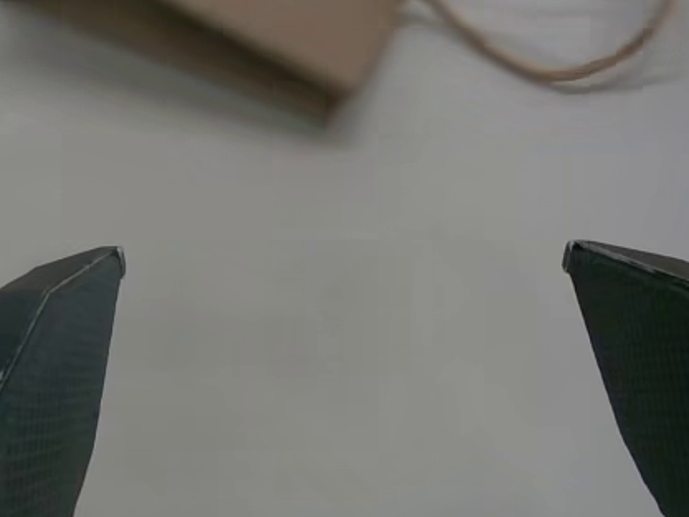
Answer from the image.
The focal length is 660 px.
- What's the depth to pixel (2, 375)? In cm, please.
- 5.9 centimeters
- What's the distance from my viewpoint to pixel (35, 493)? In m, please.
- 0.064 meters
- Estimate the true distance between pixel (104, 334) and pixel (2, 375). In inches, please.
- 1.2 inches
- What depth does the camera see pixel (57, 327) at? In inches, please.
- 2.8 inches
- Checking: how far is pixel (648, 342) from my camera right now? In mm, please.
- 86 millimeters
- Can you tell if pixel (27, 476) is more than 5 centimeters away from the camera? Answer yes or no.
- yes
